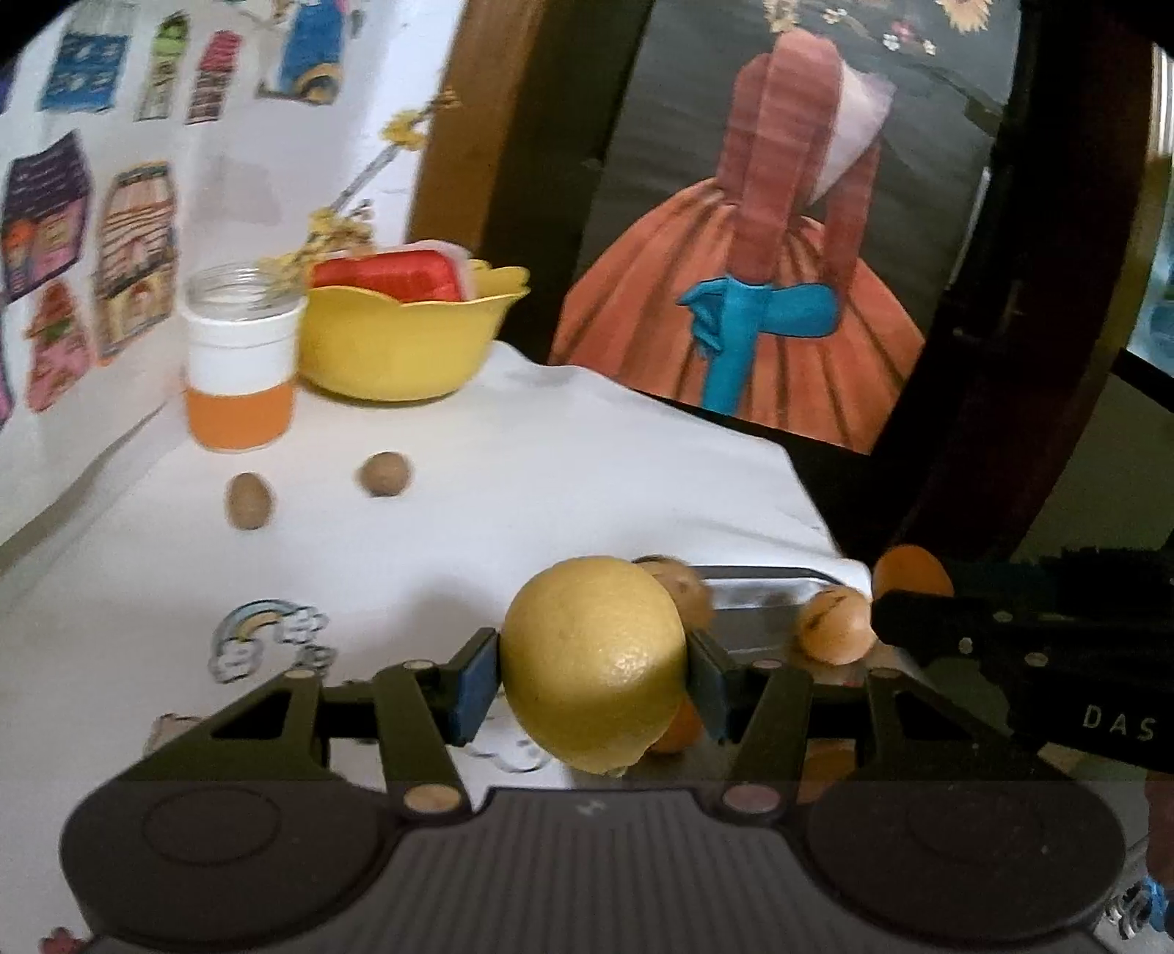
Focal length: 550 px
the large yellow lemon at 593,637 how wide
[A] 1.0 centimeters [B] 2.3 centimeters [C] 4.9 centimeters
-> C
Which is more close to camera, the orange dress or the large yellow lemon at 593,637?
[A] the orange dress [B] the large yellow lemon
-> B
